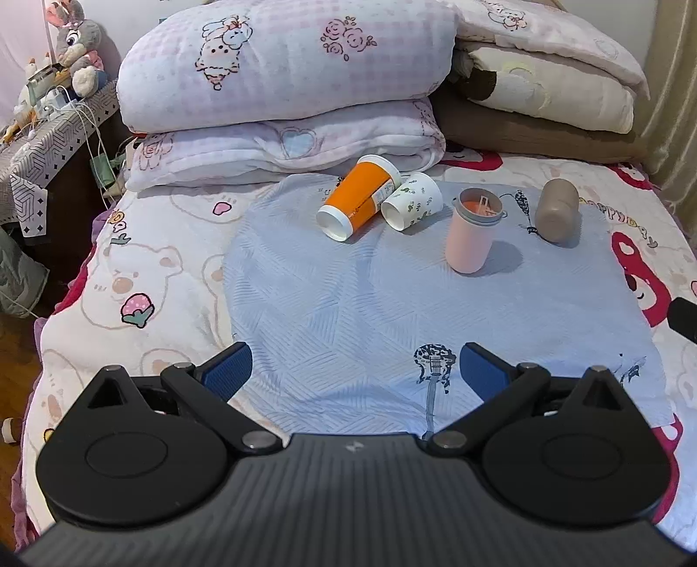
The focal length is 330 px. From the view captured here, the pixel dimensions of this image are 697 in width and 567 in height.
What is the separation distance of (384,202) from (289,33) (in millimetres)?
321

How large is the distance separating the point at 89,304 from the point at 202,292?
0.232 meters

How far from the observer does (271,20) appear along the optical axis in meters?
0.409

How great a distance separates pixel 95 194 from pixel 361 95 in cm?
111.9

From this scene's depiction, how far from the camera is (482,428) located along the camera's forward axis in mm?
60

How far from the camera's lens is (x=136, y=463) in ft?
0.139

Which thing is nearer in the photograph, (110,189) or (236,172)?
(236,172)

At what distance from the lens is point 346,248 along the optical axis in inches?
18.97

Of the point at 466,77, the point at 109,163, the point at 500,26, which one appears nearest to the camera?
the point at 500,26

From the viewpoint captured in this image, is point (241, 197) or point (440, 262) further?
point (241, 197)

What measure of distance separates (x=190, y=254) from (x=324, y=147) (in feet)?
0.994

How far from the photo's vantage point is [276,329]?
39.6cm

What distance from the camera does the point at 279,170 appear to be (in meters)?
0.589

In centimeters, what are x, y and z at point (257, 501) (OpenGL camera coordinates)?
(-1.5, -3.7, -4.0)

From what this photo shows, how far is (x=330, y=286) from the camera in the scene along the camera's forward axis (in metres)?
0.437

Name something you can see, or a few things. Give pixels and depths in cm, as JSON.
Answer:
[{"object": "blue cloth", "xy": [349, 305], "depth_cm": 41.6}, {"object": "orange cup", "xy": [358, 196], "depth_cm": 47.0}, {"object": "brown cup", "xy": [557, 211], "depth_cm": 43.8}, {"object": "pink cup", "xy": [470, 237], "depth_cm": 38.9}, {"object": "small white printed cup", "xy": [413, 200], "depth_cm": 47.3}]

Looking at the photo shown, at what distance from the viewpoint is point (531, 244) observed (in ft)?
1.579

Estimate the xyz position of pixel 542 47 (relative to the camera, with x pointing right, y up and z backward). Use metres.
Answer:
(0.410, 0.477, -0.490)
